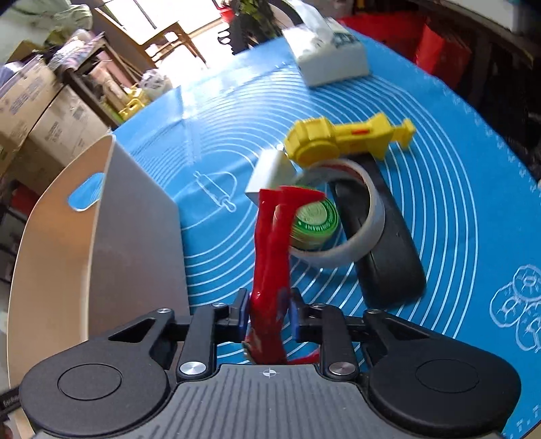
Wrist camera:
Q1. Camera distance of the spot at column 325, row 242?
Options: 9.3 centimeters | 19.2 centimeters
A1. 19.2 centimeters

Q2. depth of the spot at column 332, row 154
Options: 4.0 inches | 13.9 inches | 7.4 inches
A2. 7.4 inches

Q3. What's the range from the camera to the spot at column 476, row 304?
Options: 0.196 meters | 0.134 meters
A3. 0.134 meters

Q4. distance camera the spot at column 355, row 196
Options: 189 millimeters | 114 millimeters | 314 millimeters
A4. 189 millimeters

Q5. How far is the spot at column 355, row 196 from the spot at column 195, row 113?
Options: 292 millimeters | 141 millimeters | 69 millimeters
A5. 292 millimeters

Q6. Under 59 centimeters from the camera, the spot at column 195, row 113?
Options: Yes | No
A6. Yes

